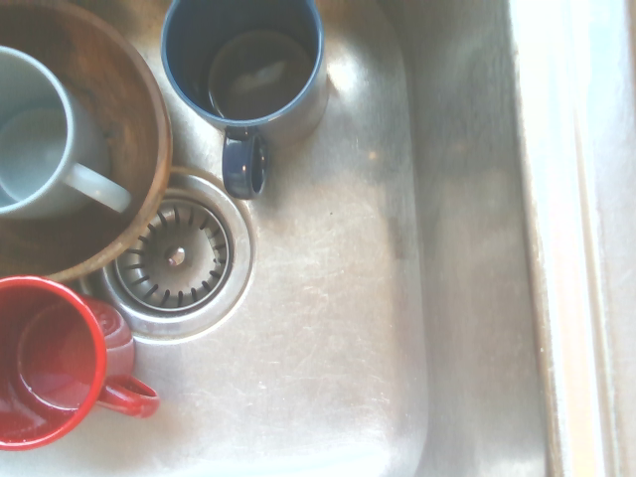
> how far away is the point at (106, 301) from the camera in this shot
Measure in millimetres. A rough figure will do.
Around 410 millimetres.
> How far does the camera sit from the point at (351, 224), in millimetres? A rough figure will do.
Around 415 millimetres.
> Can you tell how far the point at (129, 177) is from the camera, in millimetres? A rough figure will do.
Around 399 millimetres.
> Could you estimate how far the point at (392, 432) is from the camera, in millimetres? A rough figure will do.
Around 402 millimetres.
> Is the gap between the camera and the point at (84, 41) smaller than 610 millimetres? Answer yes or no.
Yes.
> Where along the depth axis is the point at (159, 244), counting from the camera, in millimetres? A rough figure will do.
Around 416 millimetres.
